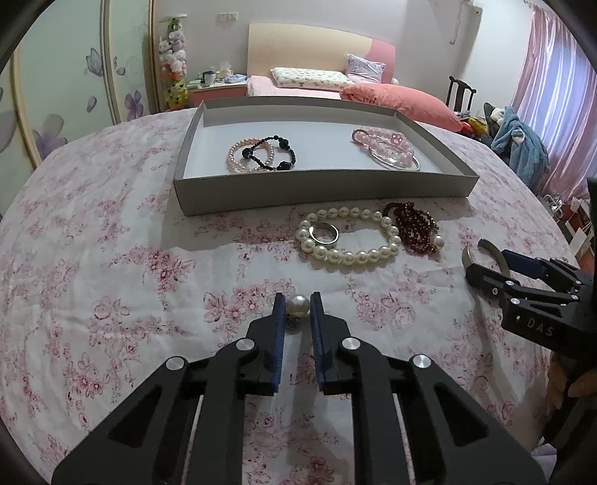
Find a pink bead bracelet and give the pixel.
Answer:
(384, 144)

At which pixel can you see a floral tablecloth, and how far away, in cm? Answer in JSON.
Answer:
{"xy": [111, 280], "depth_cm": 11.9}

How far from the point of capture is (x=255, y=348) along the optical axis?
0.246ft

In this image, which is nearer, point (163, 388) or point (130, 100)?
point (163, 388)

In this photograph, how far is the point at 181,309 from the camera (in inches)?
4.62

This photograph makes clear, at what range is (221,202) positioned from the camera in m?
0.16

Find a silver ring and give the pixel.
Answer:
(325, 233)

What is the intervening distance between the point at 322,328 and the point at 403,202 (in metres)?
0.16

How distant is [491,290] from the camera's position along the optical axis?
12.3cm

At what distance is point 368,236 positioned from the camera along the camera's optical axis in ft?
0.56

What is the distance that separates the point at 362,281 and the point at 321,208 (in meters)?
0.07

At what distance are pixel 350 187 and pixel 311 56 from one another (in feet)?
7.11

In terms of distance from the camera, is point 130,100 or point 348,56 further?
point 348,56

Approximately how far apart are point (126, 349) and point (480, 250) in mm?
300

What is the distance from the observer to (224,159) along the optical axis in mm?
215

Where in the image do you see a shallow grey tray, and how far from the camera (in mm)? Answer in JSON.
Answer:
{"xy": [321, 190], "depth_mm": 176}

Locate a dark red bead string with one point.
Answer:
[416, 228]

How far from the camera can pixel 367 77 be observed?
1.70 m

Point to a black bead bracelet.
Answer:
(261, 155)

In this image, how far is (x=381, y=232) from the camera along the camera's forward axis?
0.17 meters

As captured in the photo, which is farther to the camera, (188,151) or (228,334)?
(188,151)

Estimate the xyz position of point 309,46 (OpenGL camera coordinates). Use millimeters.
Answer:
(102, 1756, -1507)

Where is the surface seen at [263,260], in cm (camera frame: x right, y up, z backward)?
(-2.2, -1.1, -14.7)
